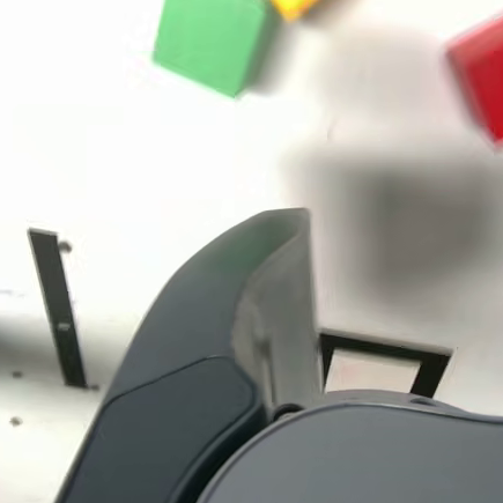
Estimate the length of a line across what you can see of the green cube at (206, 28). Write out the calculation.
Actual size ≈ 4.4 cm
Edge pixels: (163, 9), (265, 54)
Size in the image = √((265 − 163)² + (54 − 9)²) = 111 px
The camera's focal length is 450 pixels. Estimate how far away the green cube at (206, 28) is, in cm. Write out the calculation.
Distance = focal length × actual size ÷ size in the image = 450 × 4.4 ÷ 111 = 17.8 cm
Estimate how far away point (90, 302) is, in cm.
31.5
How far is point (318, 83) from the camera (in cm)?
22.3
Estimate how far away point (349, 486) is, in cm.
5.4
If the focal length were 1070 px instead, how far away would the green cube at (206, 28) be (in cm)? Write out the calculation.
Distance = focal length × actual size ÷ size in the image = 1070 × 4.4 ÷ 111 = 42.4 cm
